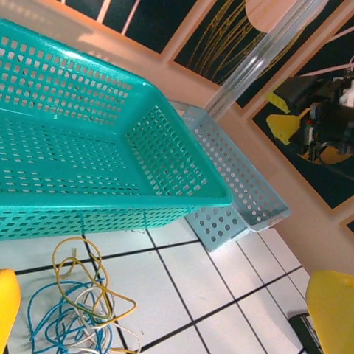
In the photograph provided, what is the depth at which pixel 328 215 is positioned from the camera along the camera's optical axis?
681mm

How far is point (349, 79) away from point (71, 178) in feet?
1.347

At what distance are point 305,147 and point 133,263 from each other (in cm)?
29.3

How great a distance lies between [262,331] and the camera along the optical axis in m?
0.410

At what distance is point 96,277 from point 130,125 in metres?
0.279

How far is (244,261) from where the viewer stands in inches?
19.85

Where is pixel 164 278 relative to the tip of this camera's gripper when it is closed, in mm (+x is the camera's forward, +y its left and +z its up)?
(266, 11, -92)

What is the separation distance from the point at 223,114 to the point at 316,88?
1.552ft

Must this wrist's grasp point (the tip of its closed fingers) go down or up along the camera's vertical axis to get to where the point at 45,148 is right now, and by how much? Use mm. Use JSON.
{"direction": "up", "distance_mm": 72}

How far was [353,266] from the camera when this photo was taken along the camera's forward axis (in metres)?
0.643

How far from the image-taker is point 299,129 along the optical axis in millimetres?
453

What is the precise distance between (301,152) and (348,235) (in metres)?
0.328

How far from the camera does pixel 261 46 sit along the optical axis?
0.773 metres

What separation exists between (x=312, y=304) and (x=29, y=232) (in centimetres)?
23.8

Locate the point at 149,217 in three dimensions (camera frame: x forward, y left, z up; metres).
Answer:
(0.339, 0.032, -0.047)

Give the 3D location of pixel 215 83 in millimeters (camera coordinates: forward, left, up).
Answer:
(814, -104, 258)

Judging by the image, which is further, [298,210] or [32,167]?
[298,210]

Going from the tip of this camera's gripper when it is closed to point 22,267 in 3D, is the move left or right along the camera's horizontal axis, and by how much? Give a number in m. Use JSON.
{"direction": "left", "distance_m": 0.136}

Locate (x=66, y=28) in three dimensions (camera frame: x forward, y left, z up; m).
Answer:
(0.497, 0.193, 0.261)

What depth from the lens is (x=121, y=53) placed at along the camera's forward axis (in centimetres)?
59.4

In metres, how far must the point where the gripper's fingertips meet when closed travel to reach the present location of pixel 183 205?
0.205

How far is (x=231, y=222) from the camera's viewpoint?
0.423 meters

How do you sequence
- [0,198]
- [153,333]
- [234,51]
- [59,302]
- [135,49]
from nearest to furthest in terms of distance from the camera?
[0,198] < [59,302] < [153,333] < [135,49] < [234,51]

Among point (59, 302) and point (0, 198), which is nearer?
point (0, 198)

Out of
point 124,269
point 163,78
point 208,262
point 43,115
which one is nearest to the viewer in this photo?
point 124,269

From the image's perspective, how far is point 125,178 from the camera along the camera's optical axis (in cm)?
44.1

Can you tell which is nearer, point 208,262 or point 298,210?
point 208,262
